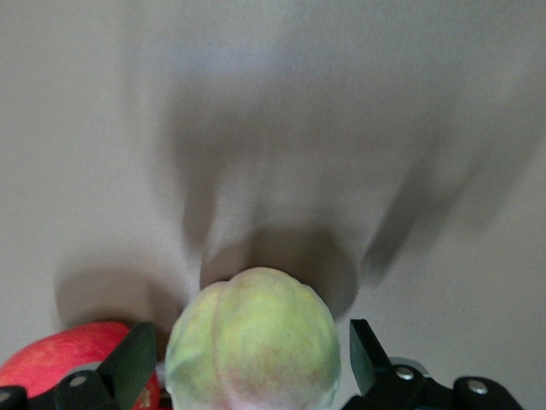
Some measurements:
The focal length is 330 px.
**Question:** Suppose the red fruit at x=60, y=363 gets towed away from the peach at x=252, y=342. Which side of the red fruit at x=60, y=363 is at the front, right or left?
A. left
B. right
**Answer:** A

**Question:** Splitting the picture with one vertical line so the red fruit at x=60, y=363 and the peach at x=252, y=342 land on different sides, which side gets the red fruit at x=60, y=363: right or left?
A. right
B. left
**Answer:** B

